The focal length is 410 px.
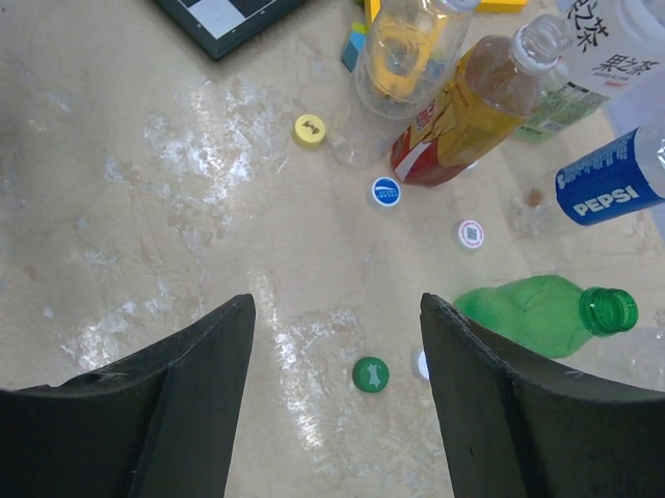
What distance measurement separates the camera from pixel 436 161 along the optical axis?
1.120 ft

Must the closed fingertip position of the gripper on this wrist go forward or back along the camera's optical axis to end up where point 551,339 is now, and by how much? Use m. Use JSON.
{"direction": "forward", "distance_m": 0.132}

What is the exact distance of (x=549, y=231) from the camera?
17.45 inches

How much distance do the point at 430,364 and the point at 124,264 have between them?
0.888 ft

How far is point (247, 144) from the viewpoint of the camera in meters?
0.365

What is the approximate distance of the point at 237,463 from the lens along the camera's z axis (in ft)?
1.020

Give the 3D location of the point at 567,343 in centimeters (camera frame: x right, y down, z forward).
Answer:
(15.5, 6.1, 27.7)

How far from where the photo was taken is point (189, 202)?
0.340m

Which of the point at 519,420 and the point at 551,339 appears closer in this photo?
the point at 519,420

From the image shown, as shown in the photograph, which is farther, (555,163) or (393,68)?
(555,163)

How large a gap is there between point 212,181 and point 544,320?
11.10 inches

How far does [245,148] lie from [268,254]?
0.098 meters

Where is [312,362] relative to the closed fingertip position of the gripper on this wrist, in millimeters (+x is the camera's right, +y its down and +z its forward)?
(-22, 72, 193)

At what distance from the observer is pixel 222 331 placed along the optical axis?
11.1 cm

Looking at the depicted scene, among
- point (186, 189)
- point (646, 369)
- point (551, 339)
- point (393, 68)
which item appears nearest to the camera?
point (393, 68)

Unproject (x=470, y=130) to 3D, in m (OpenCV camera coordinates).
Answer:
(0.095, -0.091, 0.297)

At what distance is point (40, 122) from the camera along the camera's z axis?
0.318m

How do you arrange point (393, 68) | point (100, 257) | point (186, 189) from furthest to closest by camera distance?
point (186, 189)
point (100, 257)
point (393, 68)

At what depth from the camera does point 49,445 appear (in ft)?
0.166

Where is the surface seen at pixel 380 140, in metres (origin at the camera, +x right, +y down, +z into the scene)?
(0.032, -0.093, 0.330)

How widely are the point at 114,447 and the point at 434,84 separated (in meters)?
0.258

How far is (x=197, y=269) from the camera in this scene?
33.1 centimetres

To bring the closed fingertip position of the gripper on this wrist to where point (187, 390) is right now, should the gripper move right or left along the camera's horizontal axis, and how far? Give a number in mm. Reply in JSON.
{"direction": "left", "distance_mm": 31}

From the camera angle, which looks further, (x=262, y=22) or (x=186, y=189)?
(x=262, y=22)

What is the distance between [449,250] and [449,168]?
0.088m

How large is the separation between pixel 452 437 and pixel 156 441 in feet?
0.244

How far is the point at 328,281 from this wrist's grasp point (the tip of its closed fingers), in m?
0.212
